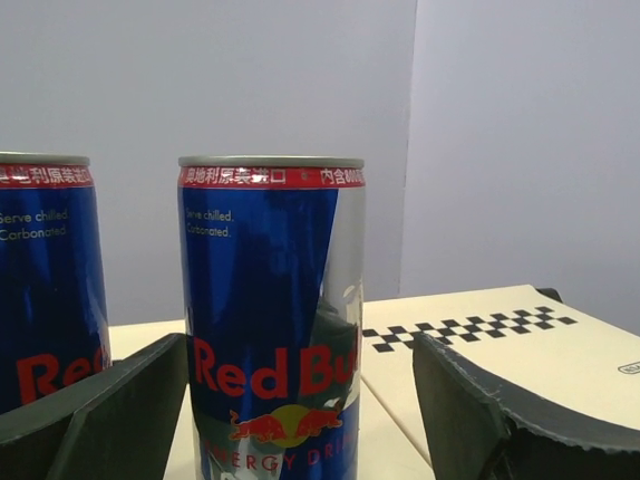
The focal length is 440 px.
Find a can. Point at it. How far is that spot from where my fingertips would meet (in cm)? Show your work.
Where the fingertips would meet: at (299, 343), depth ~ 14.8 cm
Can: at (273, 223), depth ~ 9.9 cm
Ahead = object depth - fingertip depth = 9.9 - 14.8 = -4.9 cm
Right of the fingertips ~ -0.3 cm
Down from the fingertips ~ -3.5 cm
Straight-line distance = sqrt(ahead**2 + right**2 + down**2) = sqrt((-4.9)**2 + (-0.3)**2 + (-3.5)**2) = 6.0 cm
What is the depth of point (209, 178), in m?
0.098
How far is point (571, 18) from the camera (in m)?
0.434
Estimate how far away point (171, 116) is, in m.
0.495
